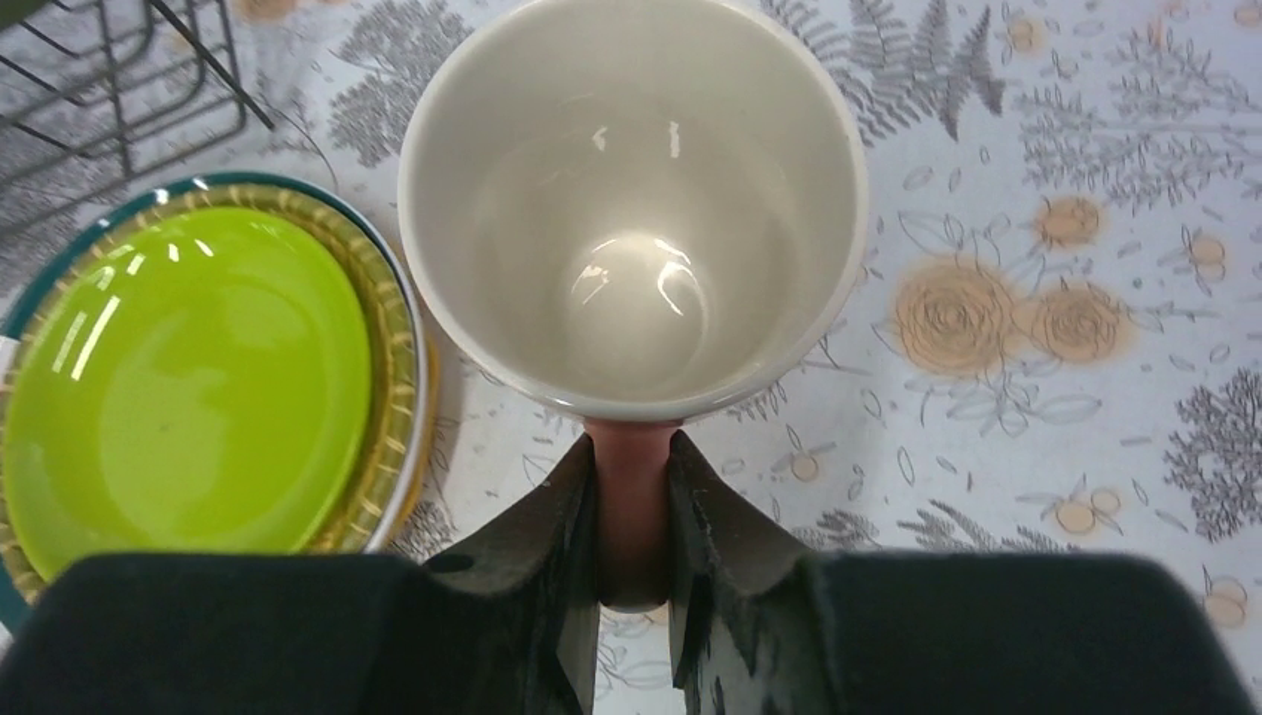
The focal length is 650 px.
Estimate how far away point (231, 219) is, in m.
0.242
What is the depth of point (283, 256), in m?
0.237
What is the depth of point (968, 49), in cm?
25.6
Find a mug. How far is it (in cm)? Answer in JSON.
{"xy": [633, 178], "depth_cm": 14.9}
